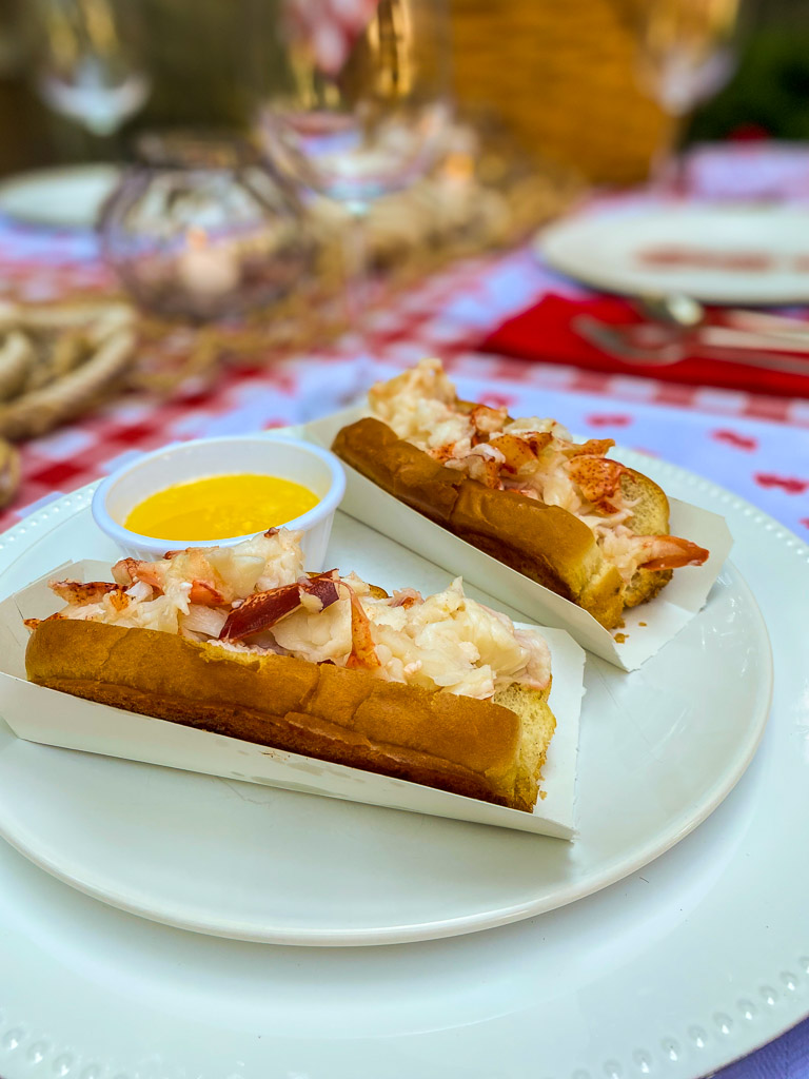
<question>What's the span of the toasted hot dog bun @ <307, 708> along its longest direction? Use cm.</question>
<answer>The estimated length of the toasted hot dog bun @ <307, 708> is 13.4 cm.</answer>
<question>What's the span of the white ceramic ramekin @ <222, 463> along its longest direction? Use cm.</question>
<answer>The estimated length of the white ceramic ramekin @ <222, 463> is 8.4 cm.</answer>
<question>What's the span of the melted butter @ <219, 507> along its longest direction? Use cm.</question>
<answer>The estimated length of the melted butter @ <219, 507> is 6.4 cm.</answer>
